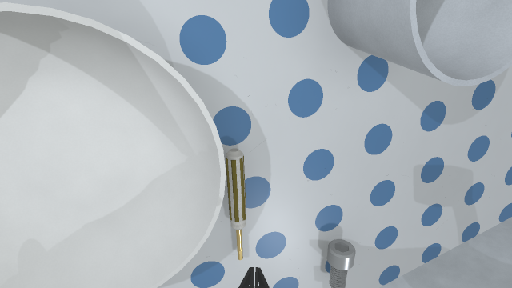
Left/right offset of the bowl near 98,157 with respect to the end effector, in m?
Close to 0.098 m left.
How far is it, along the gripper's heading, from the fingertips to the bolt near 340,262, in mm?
Roughly 96 mm ahead of the tips.
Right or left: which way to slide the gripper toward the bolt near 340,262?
My answer: right.
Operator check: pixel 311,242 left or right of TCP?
Right, judging by the image.
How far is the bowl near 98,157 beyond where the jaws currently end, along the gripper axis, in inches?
Close to 0.9 in.
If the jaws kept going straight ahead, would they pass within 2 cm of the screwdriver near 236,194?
nope
